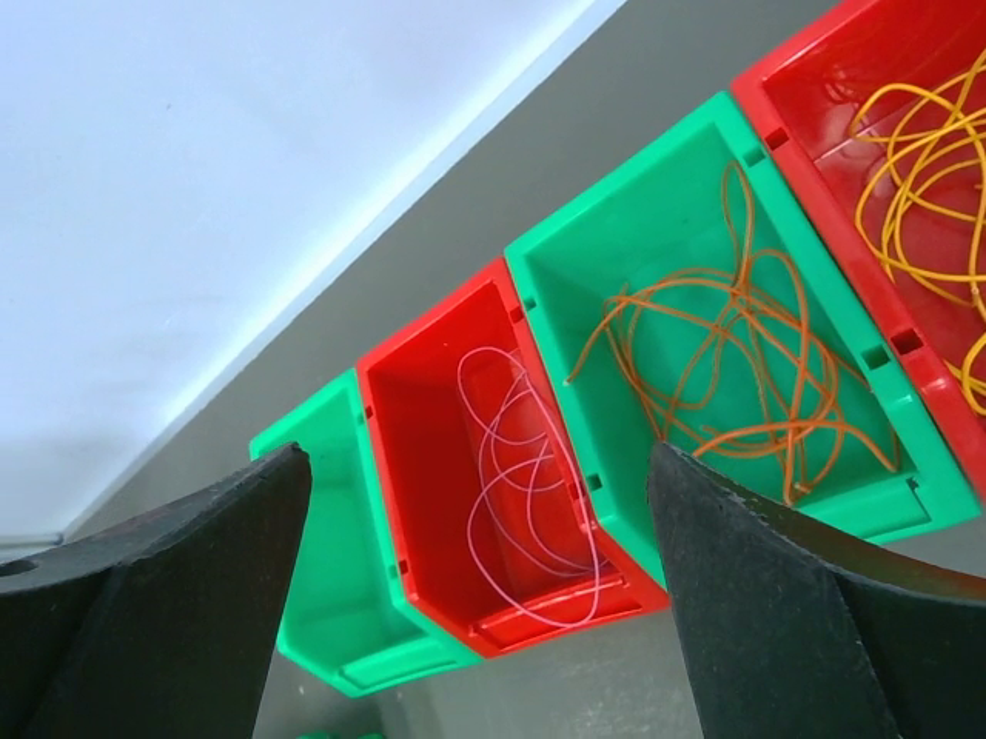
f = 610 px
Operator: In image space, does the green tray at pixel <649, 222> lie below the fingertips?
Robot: No.
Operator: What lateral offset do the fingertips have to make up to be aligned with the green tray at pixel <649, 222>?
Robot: 8 cm to the right, more or less.
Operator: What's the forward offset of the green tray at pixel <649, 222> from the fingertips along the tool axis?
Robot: That'd be 17 cm.
